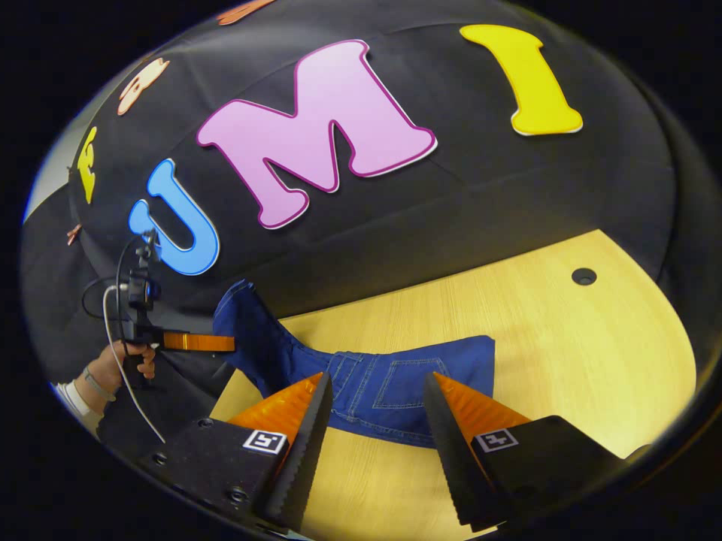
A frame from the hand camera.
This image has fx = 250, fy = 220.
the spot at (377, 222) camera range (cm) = 44.1
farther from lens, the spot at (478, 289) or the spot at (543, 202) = spot at (478, 289)
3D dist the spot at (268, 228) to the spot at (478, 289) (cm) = 46.7
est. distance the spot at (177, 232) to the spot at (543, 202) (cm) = 83.8
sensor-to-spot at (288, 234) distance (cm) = 47.5
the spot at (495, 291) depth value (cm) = 43.9
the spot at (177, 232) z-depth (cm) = 47.9
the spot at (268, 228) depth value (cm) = 46.3
